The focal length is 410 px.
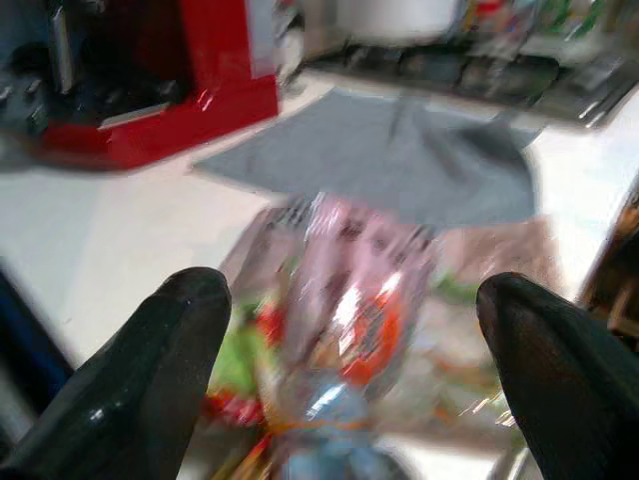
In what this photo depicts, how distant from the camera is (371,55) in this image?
0.597m

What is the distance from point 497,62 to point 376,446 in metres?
0.531

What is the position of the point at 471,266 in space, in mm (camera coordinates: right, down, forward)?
(74, 12, 202)

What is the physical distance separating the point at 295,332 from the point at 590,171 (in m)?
0.303

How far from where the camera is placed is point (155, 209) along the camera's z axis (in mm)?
312

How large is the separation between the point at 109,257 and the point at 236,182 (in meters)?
0.116

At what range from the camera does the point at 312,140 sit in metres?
0.391

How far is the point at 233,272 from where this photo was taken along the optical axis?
215mm

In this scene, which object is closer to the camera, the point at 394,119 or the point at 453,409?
the point at 453,409

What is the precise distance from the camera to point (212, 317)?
8.9 centimetres

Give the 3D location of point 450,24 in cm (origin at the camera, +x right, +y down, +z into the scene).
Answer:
(19.0, -32.1, 59.9)

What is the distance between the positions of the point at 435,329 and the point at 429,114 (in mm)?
318

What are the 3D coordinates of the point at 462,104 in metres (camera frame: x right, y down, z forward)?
(0.152, -0.148, 0.440)

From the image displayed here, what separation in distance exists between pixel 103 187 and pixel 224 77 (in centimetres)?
15.2

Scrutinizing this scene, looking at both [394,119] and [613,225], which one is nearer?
[613,225]

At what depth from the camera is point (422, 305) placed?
0.569 ft

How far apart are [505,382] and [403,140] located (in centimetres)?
31.8

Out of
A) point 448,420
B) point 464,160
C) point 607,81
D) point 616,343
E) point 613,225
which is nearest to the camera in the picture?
point 616,343

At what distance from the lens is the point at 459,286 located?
0.186 m

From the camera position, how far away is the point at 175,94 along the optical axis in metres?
0.382

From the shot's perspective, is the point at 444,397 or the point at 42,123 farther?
the point at 42,123

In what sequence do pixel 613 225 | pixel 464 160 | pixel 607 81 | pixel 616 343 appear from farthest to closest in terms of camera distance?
1. pixel 607 81
2. pixel 464 160
3. pixel 613 225
4. pixel 616 343

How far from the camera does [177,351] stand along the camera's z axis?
0.226 feet
